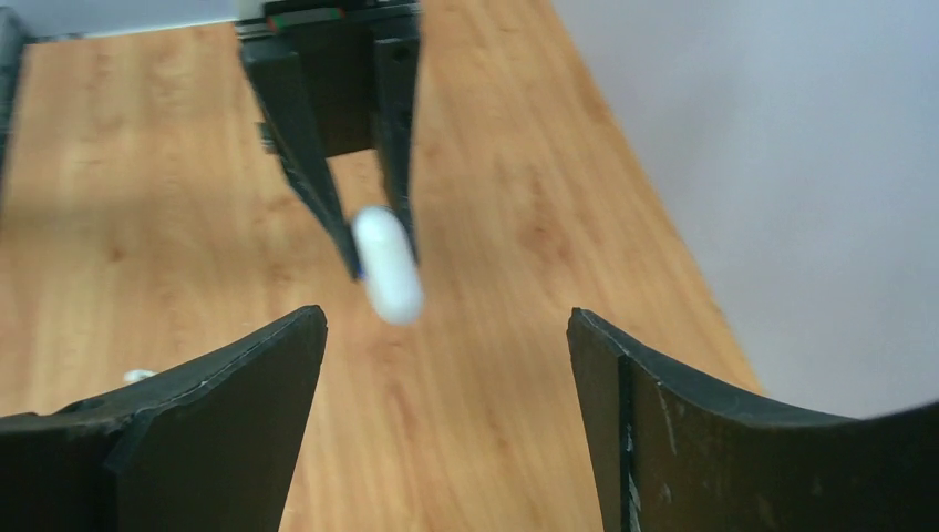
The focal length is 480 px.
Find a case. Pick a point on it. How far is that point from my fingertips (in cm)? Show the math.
Where the fingertips would meet: at (445, 321), depth ≈ 14.9 cm
Case: at (389, 265), depth ≈ 23.8 cm
Forward = object depth - fingertip depth = 23.8 - 14.9 = 8.9 cm
Right of the fingertips ≈ -3.2 cm
Down from the fingertips ≈ -1.7 cm
Distance = √(forward² + right² + down²) = √(8.9² + (-3.2)² + (-1.7)²) = 9.6 cm
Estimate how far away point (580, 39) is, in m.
0.652
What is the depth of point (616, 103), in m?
0.604
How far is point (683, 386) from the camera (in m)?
0.082
